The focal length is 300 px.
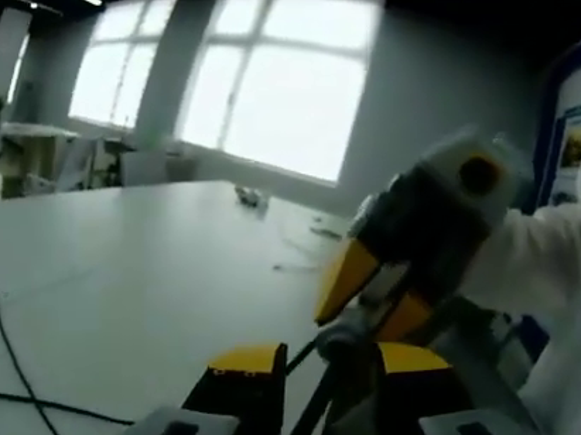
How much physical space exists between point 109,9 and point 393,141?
4082mm

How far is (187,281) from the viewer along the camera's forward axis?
690 millimetres

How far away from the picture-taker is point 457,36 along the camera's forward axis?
1.866 metres

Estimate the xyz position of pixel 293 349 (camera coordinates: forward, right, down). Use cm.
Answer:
(53.9, 0.0, 25.5)

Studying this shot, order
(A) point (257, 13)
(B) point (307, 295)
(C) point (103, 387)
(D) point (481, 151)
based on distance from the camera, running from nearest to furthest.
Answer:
(D) point (481, 151), (C) point (103, 387), (B) point (307, 295), (A) point (257, 13)

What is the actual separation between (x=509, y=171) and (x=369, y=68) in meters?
2.362

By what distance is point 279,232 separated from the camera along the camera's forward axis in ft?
4.317

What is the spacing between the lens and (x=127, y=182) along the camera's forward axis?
4.555 feet

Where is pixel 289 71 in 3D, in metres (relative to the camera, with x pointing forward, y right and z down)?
(2.384, -0.038, -1.264)

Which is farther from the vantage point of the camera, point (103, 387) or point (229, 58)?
point (229, 58)

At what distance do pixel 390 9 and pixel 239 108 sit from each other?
5.288 feet

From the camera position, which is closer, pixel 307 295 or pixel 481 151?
pixel 481 151

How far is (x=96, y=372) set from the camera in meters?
0.332

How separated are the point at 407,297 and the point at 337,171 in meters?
2.327

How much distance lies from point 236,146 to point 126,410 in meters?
2.516

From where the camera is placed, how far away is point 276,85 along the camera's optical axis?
2438 mm

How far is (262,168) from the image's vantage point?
101.20 inches

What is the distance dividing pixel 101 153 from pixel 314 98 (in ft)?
7.388

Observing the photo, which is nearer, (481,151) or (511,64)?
(481,151)

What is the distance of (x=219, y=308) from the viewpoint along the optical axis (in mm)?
619

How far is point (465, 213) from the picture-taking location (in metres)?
0.187

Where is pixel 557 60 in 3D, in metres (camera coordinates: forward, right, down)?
(1.453, 2.155, -1.308)

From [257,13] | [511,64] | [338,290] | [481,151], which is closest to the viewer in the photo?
[338,290]
